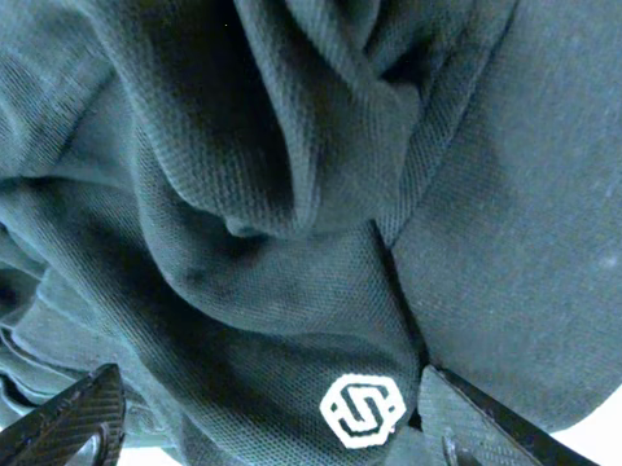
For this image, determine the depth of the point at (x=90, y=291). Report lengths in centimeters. about 11 cm
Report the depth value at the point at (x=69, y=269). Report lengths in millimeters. about 109 mm
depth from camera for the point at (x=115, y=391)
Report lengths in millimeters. about 86 mm
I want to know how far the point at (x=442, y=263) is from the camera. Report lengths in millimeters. about 106 mm
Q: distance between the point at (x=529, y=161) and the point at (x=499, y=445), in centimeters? about 6 cm
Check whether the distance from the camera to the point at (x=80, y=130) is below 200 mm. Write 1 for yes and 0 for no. 1
